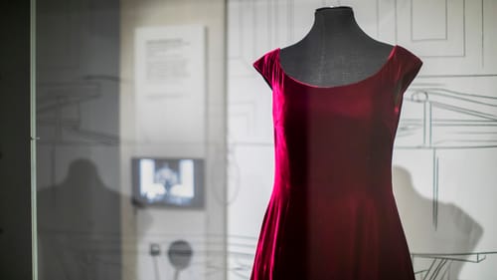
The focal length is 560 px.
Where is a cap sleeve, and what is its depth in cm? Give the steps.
Location: (407, 74)
Opposite edges: (396, 110), (412, 53)
Span in pixels = √((412 - 396)² + (110 - 53)²) = 59 px
Real span ≈ 16.1 cm
Distance from the camera = focal length · real span / span in pixels = 560 · 16.1 / 59 = 152.8 cm
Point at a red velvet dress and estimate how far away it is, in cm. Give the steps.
Location: (334, 176)
Opposite edges: (326, 278), (344, 85)
Span in pixels = √((344 - 326)² + (278 - 85)²) = 194 px
Real span ≈ 52.9 cm
Distance from the camera = focal length · real span / span in pixels = 560 · 52.9 / 194 = 152.7 cm
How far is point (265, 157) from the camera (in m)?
1.64
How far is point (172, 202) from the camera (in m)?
1.67
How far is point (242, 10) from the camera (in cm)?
166.3
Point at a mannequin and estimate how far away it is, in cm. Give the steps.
Location: (334, 51)
Opposite edges: (280, 59), (392, 46)
Span in pixels = √((392 - 280)² + (59 - 46)²) = 113 px
Real span ≈ 30.8 cm
Distance from the camera = focal length · real span / span in pixels = 560 · 30.8 / 113 = 152.6 cm
